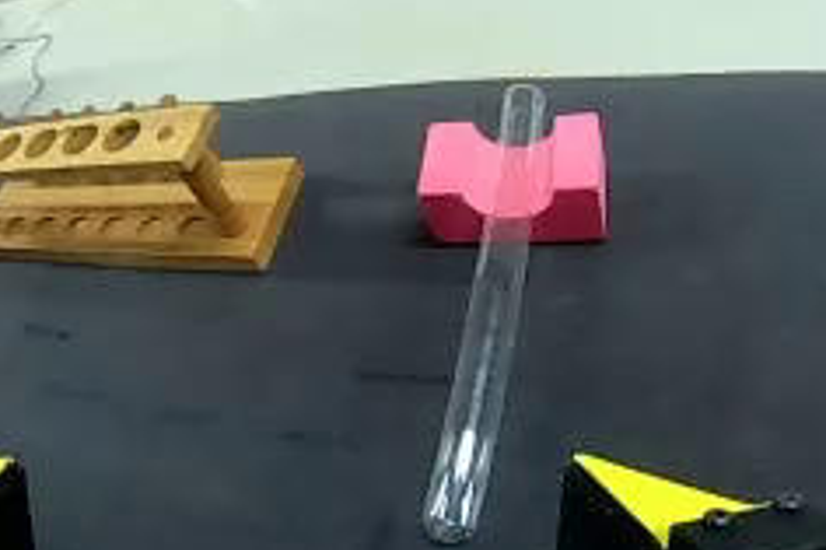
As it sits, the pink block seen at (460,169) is 3.9 cm tall.
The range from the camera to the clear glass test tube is 25.9 cm.
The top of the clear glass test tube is 2.6 cm above the work surface.
